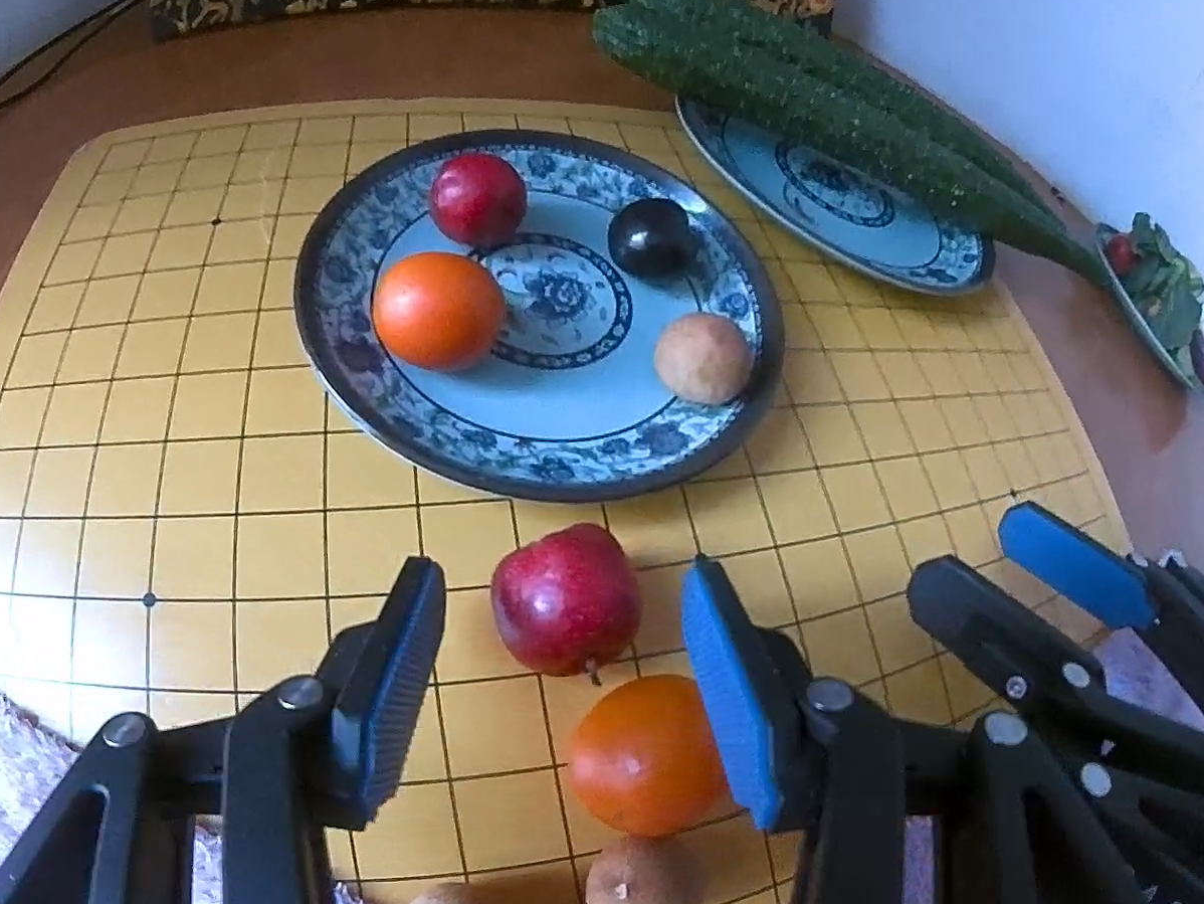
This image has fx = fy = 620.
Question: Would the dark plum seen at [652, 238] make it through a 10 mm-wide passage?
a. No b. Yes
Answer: a. No

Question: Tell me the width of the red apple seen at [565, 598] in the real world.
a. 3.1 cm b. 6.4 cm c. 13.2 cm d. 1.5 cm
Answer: a. 3.1 cm

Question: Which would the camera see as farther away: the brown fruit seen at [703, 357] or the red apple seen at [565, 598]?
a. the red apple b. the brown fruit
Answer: b. the brown fruit

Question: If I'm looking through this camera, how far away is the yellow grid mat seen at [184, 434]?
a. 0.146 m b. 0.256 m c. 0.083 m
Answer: a. 0.146 m

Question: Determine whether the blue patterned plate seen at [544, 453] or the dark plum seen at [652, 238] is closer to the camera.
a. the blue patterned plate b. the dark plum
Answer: a. the blue patterned plate

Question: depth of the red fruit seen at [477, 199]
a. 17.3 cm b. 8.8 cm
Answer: a. 17.3 cm

